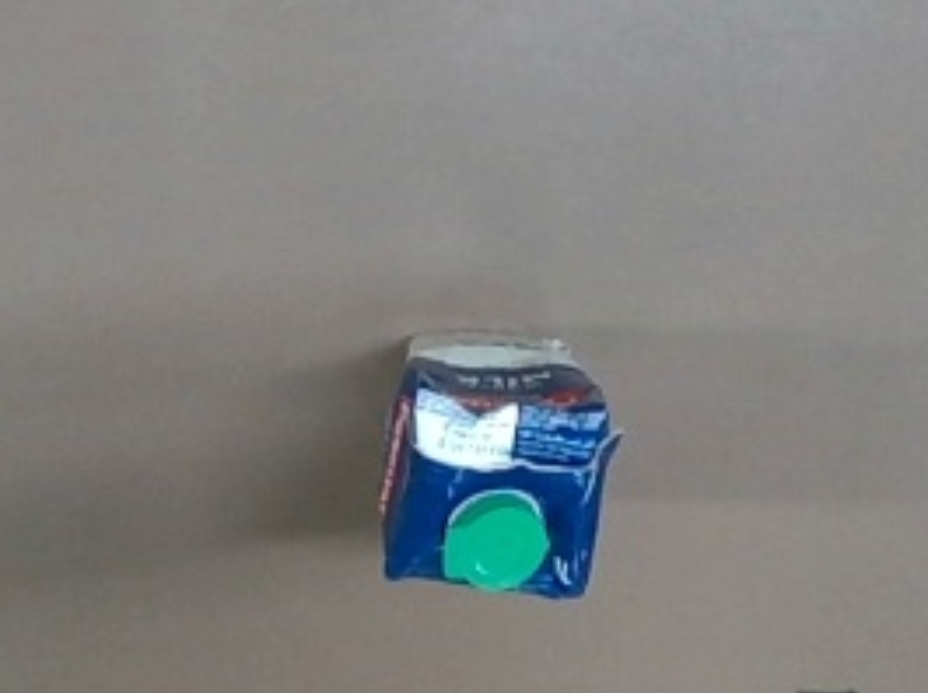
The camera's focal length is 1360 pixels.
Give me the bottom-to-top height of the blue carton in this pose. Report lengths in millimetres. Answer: 208 millimeters.
